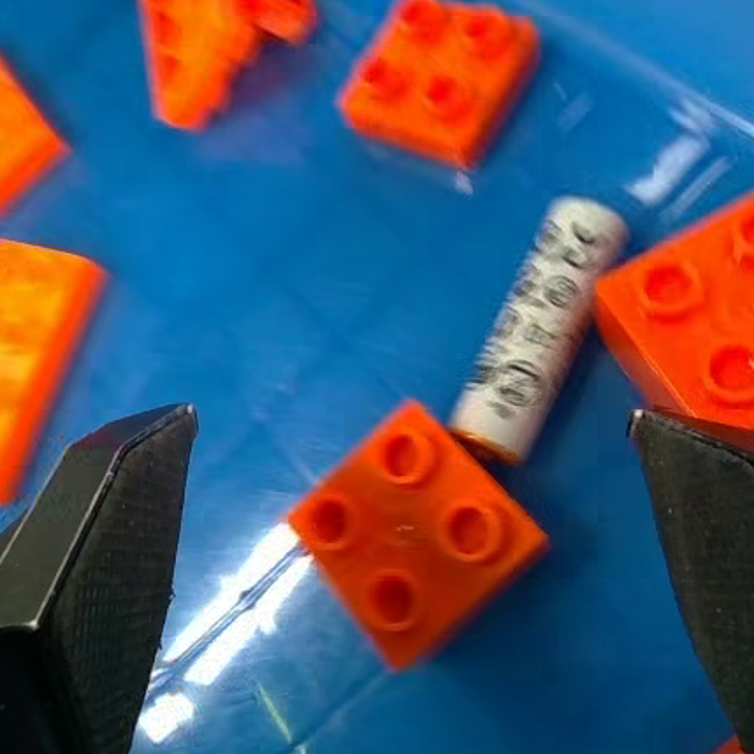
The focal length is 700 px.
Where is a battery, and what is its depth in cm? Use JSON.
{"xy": [540, 324], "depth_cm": 12.3}
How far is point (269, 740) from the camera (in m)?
0.13
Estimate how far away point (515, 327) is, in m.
0.12
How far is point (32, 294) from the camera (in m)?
0.17
